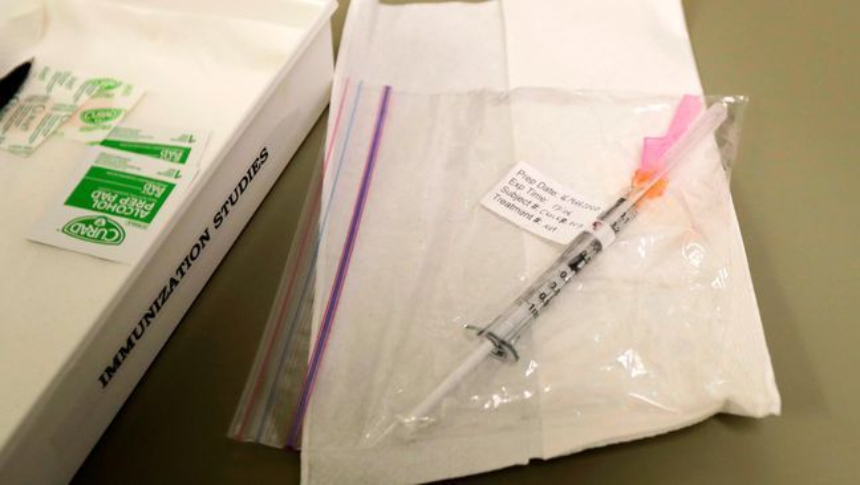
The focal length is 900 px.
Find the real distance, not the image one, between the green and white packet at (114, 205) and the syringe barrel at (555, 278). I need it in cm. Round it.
I'd say 17cm.
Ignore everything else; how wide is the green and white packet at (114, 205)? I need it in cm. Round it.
Best guess: 4cm.
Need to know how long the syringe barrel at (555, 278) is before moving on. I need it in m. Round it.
0.07m end to end.
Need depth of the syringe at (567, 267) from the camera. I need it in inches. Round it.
That's 13in.
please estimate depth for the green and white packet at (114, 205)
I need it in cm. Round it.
Approximately 34cm.
